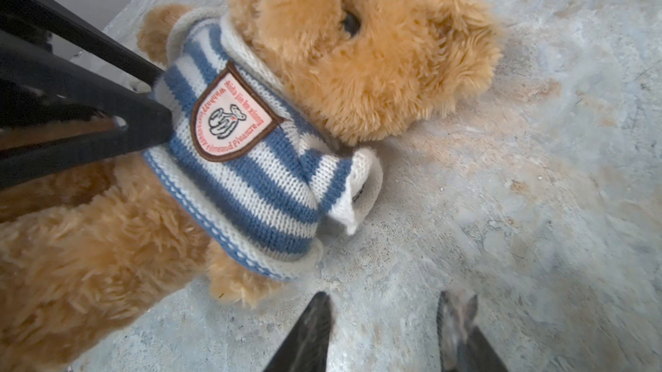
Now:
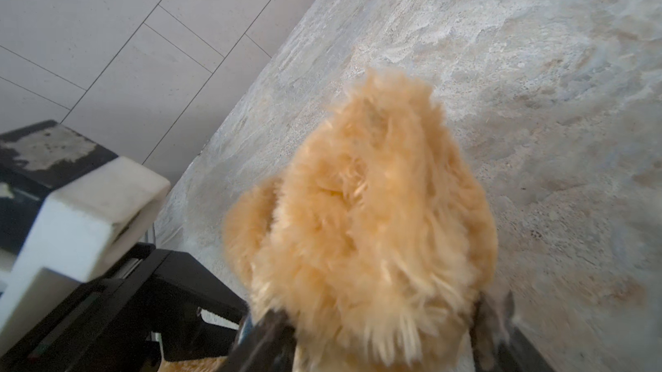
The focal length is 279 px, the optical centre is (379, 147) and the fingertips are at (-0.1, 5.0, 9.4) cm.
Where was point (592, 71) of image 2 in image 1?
out of view
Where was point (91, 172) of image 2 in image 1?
out of view
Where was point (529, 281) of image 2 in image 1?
[474, 98]
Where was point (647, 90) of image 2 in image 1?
out of view
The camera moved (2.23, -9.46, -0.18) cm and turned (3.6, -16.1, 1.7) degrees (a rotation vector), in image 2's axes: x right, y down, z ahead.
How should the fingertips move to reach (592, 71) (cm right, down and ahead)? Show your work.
Same point in image 1: out of view, so can't triangulate
Depth by eye ≈ 19.6 cm
Right of the camera ≈ 15.1 cm
Down from the camera ≈ -5.1 cm
Offset = (right, down, depth) - fingertips = (15.1, -5.1, 19.6) - (-0.1, 5.0, 9.4) = (15.2, -10.1, 10.2) cm
Between the fingers? no
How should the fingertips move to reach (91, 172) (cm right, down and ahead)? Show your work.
Same point in image 1: out of view, so can't triangulate
Depth by eye ≈ 9.9 cm
Right of the camera ≈ -10.2 cm
Down from the camera ≈ 0.7 cm
Offset = (right, down, depth) - fingertips = (-10.2, 0.7, 9.9) - (-0.1, 5.0, 9.4) = (-10.1, -4.3, 0.5) cm
Between the fingers? no
